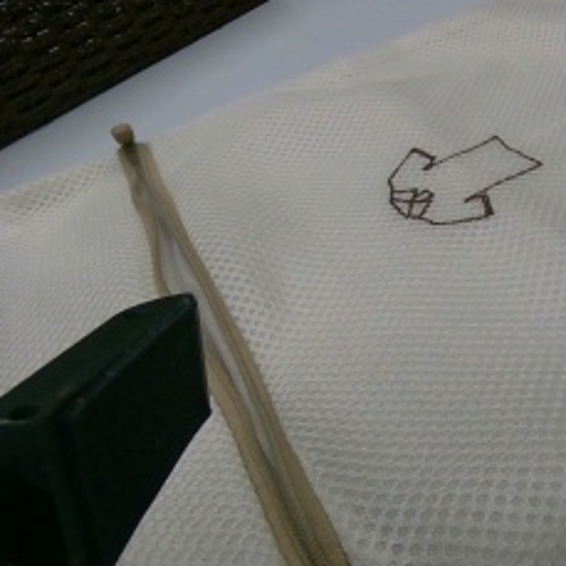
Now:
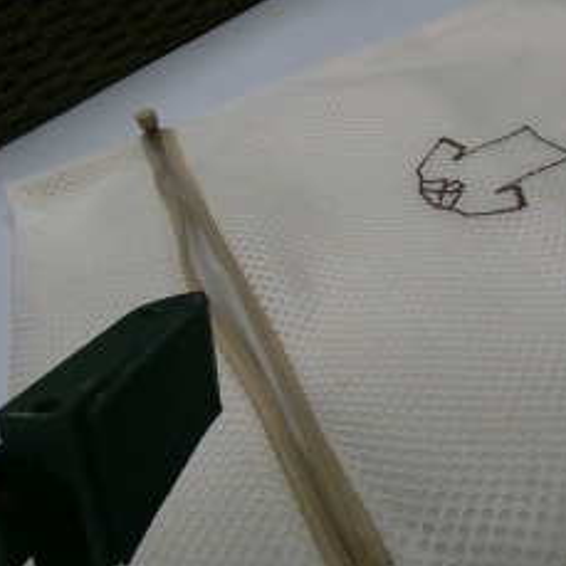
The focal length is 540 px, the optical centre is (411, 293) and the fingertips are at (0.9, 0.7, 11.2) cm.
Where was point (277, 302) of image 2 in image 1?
[248, 312]
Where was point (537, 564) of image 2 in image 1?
[491, 562]
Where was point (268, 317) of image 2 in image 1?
[238, 327]
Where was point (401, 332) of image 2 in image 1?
[368, 340]
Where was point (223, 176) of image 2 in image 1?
[197, 189]
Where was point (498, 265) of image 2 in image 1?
[464, 272]
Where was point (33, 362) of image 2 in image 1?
[6, 374]
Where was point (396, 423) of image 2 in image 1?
[360, 429]
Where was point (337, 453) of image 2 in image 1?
[301, 459]
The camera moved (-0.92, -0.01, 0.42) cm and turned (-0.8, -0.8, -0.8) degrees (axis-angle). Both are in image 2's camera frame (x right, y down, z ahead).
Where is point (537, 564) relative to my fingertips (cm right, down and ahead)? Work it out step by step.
Match in image 1: (491, 562)
Lens distortion: small
Without the rotation = (491, 562) rotated by (0.8, 0.8, 0.8) degrees = (494, 554)
Disparity in x = 494 − 537 = -43 px
Pixels from centre = 494 − 411 = 83 px
Depth = (focal length × move right − pixels from centre × move ahead) ÷ disparity = (540 × (-0.92) − 83 × 0.42) ÷ (-43) = (-496.8 − 34.86) ÷ (-43) = -531.66 ÷ (-43) = 12.4 cm
Right of the camera = (x − centre x) × depth ÷ focal length = (537 − 411) × 12.4 ÷ 540 = 2.9 cm
Down from the camera = (y − centre y) × depth ÷ focal length = (564 − 293) × 12.4 ÷ 540 = 6.2 cm
From the fingertips = (right, down, depth) − fingertips = (2.9, 6.2, 12.4) − (0.9, 0.7, 11.2) = (2.0, 5.5, 1.2) cm
Between the fingers? no
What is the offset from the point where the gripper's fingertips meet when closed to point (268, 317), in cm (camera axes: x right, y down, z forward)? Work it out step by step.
Match in image 1: (238, 327)
Lens distortion: small
Without the rotation = (238, 327) rotated by (0.8, 0.8, 0.8) degrees = (246, 317)
Disparity in x = 246 − 268 = -22 px
Pixels from centre = 246 − 411 = -165 px
Depth = (focal length × move right − pixels from centre × move ahead) ÷ disparity = (540 × (-0.92) − (-165) × 0.42) ÷ (-22) = (-496.8 − (-69.3)) ÷ (-22) = -427.5 ÷ (-22) = 19.4 cm
Right of the camera = (x − centre x) × depth ÷ focal length = (268 − 411) × 19.4 ÷ 540 = -5.1 cm
Down from the camera = (y − centre y) × depth ÷ focal length = (317 − 293) × 19.4 ÷ 540 = 0.9 cm
From the fingertips = (right, down, depth) − fingertips = (-5.1, 0.9, 19.4) − (0.9, 0.7, 11.2) = (-6.0, 0.2, 8.2) cm
Between the fingers? no
